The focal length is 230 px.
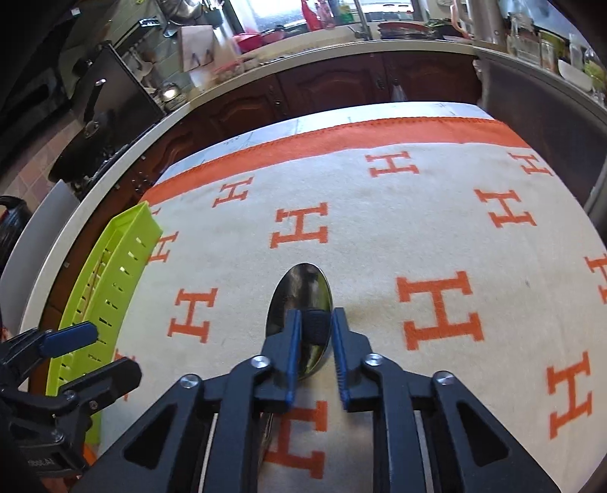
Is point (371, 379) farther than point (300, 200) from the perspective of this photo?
No

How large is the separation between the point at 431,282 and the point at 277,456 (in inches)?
5.20

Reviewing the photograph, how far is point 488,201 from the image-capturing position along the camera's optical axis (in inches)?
5.78

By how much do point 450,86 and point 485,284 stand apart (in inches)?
34.49

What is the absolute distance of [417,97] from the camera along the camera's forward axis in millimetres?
624

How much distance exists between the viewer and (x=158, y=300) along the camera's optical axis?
18.3cm

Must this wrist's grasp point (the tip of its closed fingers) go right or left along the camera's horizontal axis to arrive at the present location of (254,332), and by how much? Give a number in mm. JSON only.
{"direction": "left", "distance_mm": 39}

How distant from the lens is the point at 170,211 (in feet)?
0.920

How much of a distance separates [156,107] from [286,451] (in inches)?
39.94

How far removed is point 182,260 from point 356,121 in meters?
0.293

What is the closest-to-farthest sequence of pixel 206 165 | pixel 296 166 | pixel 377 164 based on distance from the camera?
pixel 377 164, pixel 296 166, pixel 206 165

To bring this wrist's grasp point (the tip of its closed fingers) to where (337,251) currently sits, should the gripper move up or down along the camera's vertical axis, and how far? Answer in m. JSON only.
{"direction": "up", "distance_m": 0.043}

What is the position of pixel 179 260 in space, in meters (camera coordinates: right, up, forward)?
(-0.135, 0.000, 0.207)

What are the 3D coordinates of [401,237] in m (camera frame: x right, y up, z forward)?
(0.059, 0.016, 0.151)

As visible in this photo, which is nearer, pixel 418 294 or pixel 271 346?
pixel 271 346

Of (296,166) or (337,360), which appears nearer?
(337,360)

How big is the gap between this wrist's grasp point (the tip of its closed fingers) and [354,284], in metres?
0.034

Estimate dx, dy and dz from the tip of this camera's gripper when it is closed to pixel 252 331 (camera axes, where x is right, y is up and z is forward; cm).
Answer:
(-4.0, -0.9, 1.0)

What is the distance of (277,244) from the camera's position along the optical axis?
17.8 centimetres

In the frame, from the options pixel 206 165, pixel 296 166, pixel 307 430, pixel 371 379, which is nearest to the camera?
pixel 371 379

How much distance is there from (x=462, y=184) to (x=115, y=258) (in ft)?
1.131

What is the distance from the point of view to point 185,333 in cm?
15.2

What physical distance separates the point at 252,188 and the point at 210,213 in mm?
55

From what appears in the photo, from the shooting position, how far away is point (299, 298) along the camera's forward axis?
0.385 ft

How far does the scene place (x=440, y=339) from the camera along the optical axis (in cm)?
10.6

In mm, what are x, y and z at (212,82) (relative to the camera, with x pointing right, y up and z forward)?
(-508, 891, 826)

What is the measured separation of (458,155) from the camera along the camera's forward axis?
0.618 ft
